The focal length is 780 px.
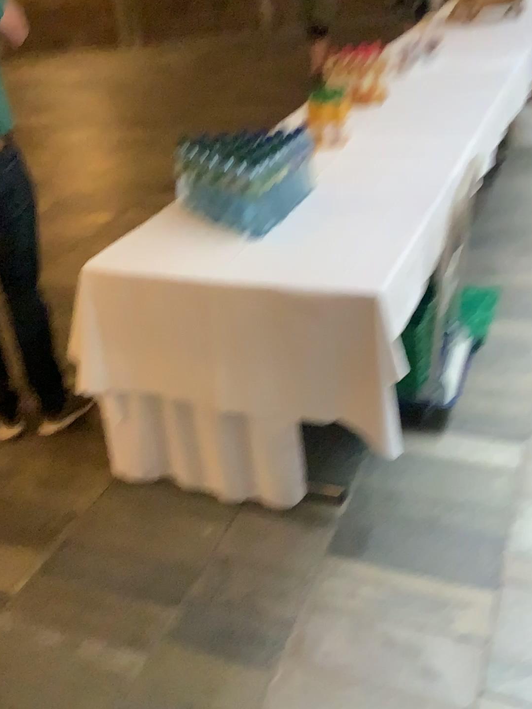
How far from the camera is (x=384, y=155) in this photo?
2.44 metres

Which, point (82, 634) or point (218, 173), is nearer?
point (82, 634)

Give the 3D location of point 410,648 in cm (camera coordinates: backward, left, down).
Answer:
(-178, -33, 67)

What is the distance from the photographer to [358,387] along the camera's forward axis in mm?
2106

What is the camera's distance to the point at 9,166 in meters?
2.42

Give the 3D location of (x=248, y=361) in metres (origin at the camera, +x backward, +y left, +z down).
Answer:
(-2.16, 0.05, 0.02)

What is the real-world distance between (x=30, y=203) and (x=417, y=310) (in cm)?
132

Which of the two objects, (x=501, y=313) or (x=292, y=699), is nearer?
(x=292, y=699)

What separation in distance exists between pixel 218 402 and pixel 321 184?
700mm

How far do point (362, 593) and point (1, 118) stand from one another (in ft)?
5.45

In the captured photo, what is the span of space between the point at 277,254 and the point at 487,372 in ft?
3.32

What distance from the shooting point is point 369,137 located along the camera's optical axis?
2608 mm

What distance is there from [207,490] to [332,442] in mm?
404

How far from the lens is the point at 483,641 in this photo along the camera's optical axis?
178 cm

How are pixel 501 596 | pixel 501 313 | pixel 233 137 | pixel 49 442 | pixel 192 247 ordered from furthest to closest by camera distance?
pixel 501 313 > pixel 49 442 > pixel 233 137 > pixel 192 247 > pixel 501 596

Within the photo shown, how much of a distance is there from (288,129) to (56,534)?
1.33 metres

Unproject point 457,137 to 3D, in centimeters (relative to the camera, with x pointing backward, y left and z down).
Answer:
(-250, -60, -68)

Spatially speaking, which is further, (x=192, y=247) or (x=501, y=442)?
(x=501, y=442)

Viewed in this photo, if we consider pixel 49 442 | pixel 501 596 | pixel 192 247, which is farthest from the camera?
pixel 49 442

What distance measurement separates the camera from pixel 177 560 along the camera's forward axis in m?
2.09

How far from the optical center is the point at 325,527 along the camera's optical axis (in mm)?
2141

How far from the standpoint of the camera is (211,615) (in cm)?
191

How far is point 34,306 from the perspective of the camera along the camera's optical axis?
2.64 metres
